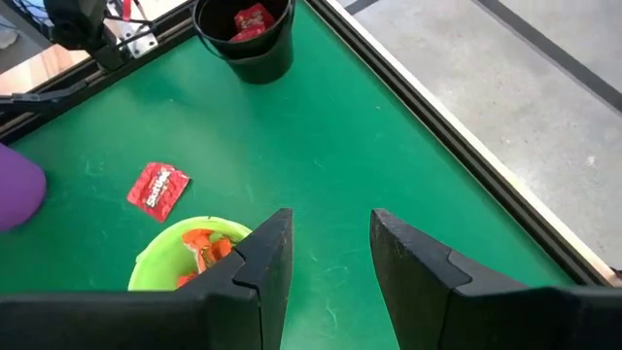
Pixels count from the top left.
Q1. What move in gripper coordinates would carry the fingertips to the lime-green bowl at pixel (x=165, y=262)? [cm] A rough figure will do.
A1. The gripper should go 18cm left, 17cm down and 21cm forward.

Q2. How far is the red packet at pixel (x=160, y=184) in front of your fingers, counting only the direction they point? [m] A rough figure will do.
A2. Roughly 0.35m.

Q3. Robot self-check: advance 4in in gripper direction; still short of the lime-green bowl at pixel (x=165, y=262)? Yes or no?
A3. yes

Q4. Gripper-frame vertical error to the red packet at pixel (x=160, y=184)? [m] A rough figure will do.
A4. The up/down offset of the red packet at pixel (x=160, y=184) from the tool axis, in the gripper frame, is 0.13m down.

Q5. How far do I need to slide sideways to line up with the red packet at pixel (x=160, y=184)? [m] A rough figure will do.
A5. About 0.24m left.

